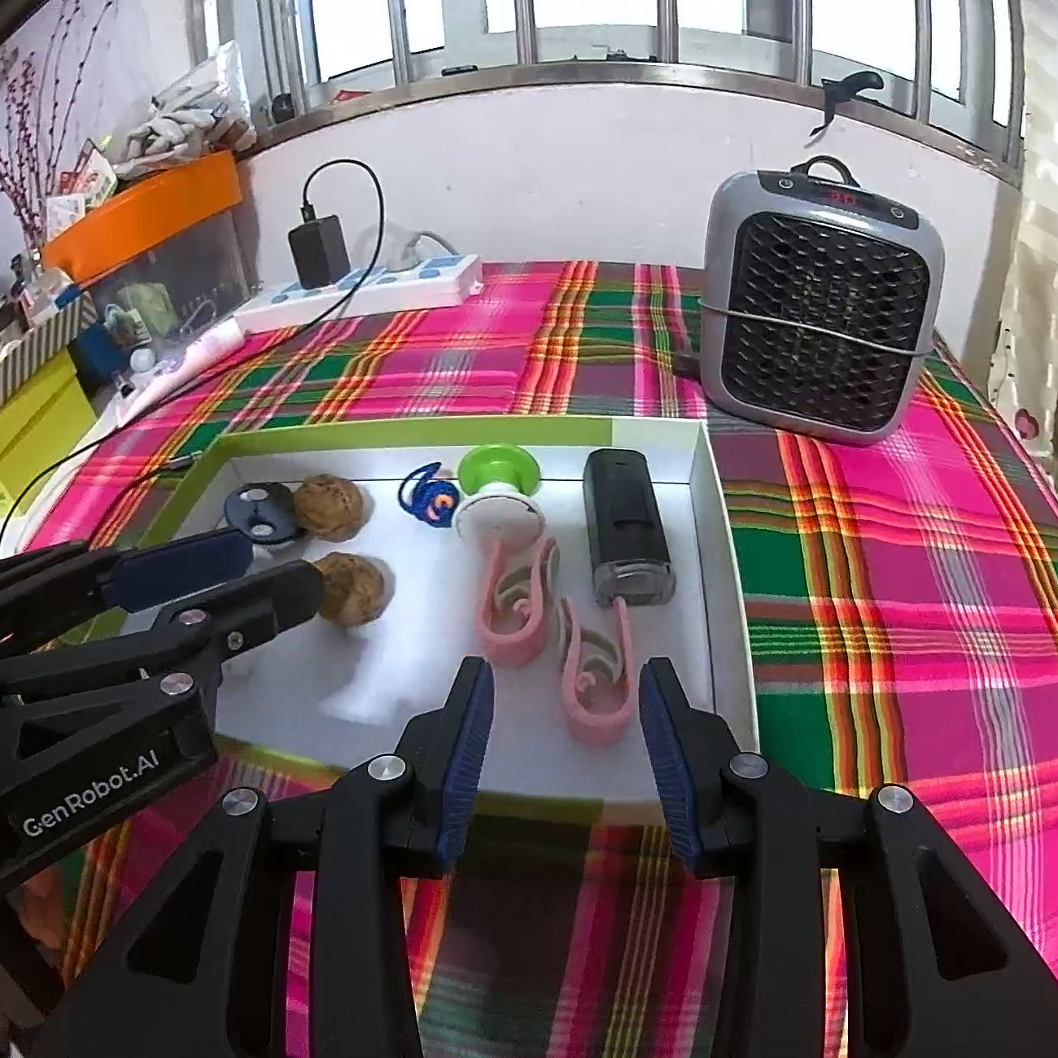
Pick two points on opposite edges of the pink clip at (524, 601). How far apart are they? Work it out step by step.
True size ~ 2.3 cm
Endpoints: (480, 594), (551, 606)
Size in pixels = sqrt((551 - 480)**2 + (606 - 594)**2) = 72 px
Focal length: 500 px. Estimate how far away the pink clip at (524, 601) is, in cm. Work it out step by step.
Distance from the camera = focal length * true size / size in pixels = 500 * 2.3 / 72 = 16.0 cm
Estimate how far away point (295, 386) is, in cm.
30.8
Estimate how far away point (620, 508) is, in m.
0.179
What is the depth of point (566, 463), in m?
0.210
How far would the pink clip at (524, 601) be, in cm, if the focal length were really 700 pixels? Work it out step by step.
Distance from the camera = focal length * true size / size in pixels = 700 * 2.3 / 72 = 22.4 cm
